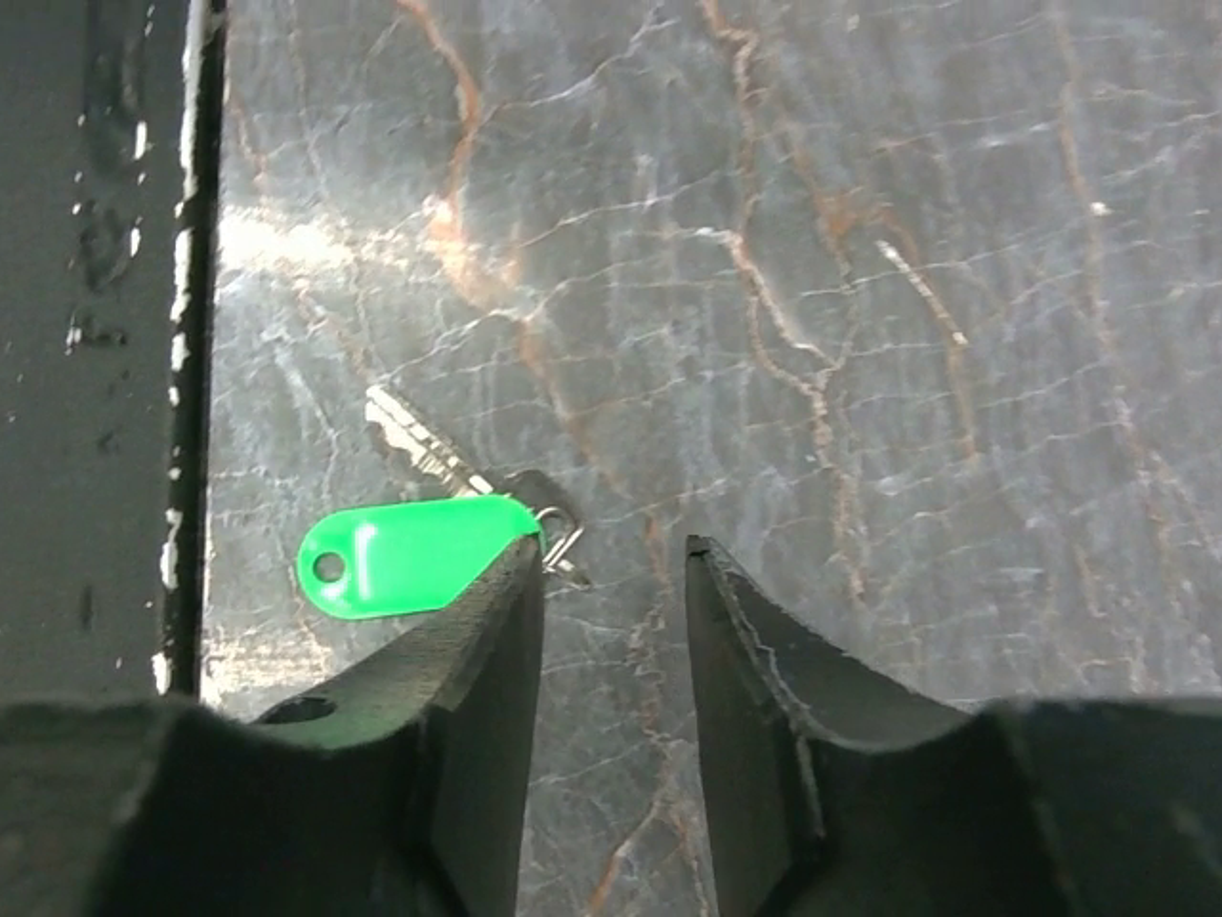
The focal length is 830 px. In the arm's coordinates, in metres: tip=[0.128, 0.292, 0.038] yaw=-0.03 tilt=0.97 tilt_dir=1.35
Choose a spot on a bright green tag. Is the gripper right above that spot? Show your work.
Bright green tag: pixel (400, 554)
Where the gripper would land: (578, 546)
Error right in the image ≈ -0.037 m
Error up in the image ≈ -0.002 m
Image right, in the arm's axes = (cos(yaw), sin(yaw)) = (cos(-0.03), sin(-0.03)) = (1.000, -0.030)
Image up, in the arm's axes = (-sin(yaw), cos(yaw)) = (0.030, 1.000)
Move = error right · image right + error up · image up = -0.037 · (1.000, -0.030) + (-0.002) · (0.030, 1.000) = (-0.037, -0.001) m
Target = tip + move = (0.128, 0.292) + (-0.037, -0.001) = (0.091, 0.291) m
Length of the move = √((-0.037)² + (-0.001)²) = 0.037 m
Lined up (within 0.02 m)? 0.037 ≥ 0.02, so no
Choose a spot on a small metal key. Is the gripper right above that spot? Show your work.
Small metal key: pixel (424, 440)
Where the gripper would land: (578, 546)
Error right in the image ≈ -0.033 m
Error up in the image ≈ 0.022 m
Image right, in the arm's axes = (cos(yaw), sin(yaw)) = (cos(-0.03), sin(-0.03)) = (1.000, -0.030)
Image up, in the arm's axes = (-sin(yaw), cos(yaw)) = (0.030, 1.000)
Move = error right · image right + error up · image up = -0.033 · (1.000, -0.030) + 0.022 · (0.030, 1.000) = (-0.032, 0.023) m
Target = tip + move = (0.128, 0.292) + (-0.032, 0.023) = (0.096, 0.315) m
Length of the move = √((-0.032)² + 0.023²) = 0.039 m
Lined up (within 0.02 m)? 0.039 ≥ 0.02, so no
